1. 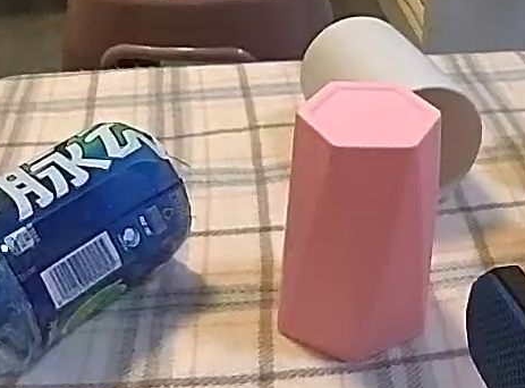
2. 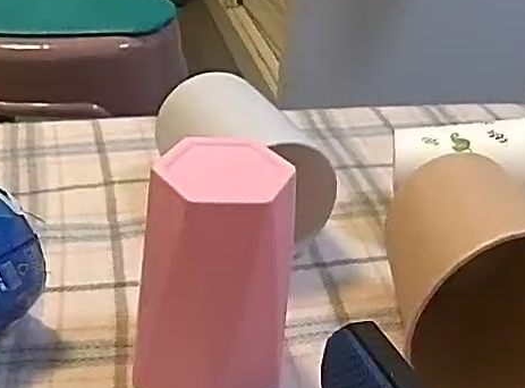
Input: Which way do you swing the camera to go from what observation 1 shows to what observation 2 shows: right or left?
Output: right
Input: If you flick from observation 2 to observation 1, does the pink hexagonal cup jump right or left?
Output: right
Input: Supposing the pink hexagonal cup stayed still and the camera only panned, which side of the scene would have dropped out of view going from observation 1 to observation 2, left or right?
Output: left
